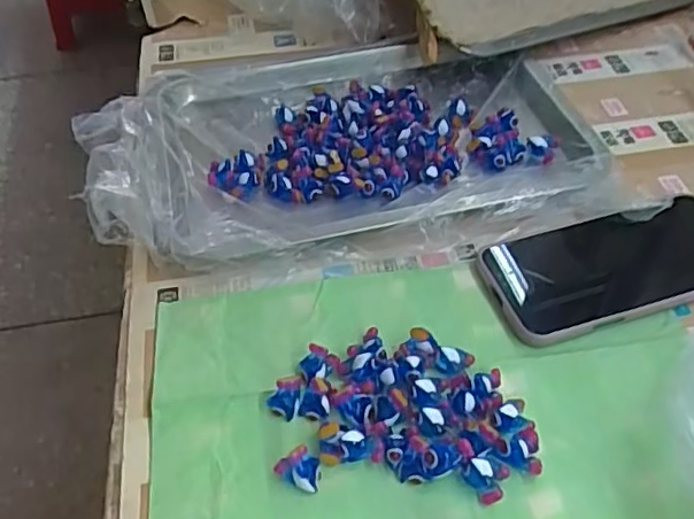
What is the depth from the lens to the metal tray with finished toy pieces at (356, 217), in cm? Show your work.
Opposite edges: (150, 200), (596, 139)
Physical size across the view ≈ 33.4 cm
Size in the image = √((596 − 150)² + (200 − 139)²) = 450 px
Focal length ≈ 680 px
Distance = focal length × physical size ÷ size in the image = 680 × 33.4 ÷ 450 = 50.5 cm
